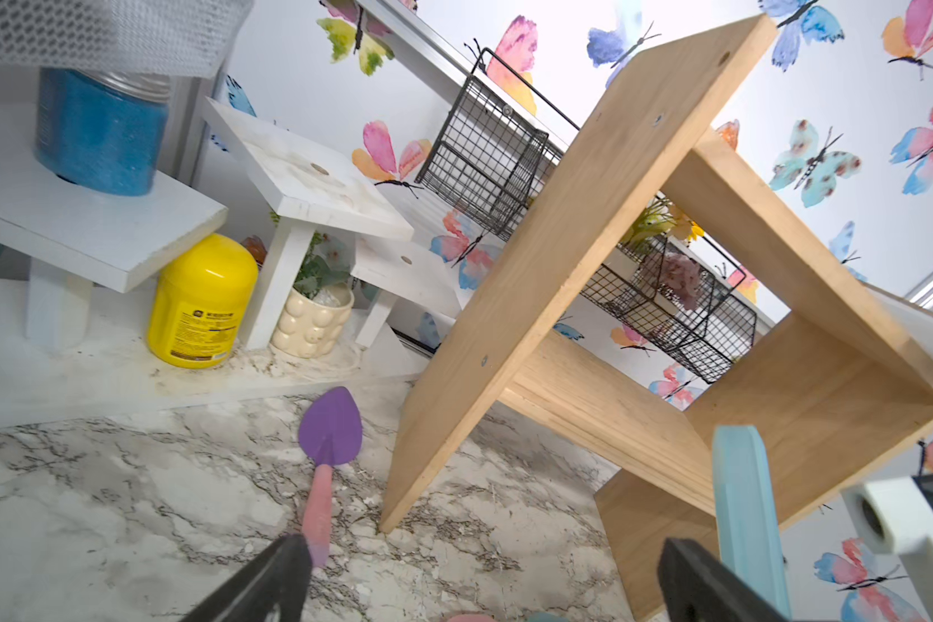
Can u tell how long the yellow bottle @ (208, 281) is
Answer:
Approx. 12.8 cm
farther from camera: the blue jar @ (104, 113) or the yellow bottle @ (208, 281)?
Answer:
The yellow bottle
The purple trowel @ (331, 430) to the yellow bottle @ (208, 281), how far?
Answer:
Approx. 19.2 cm
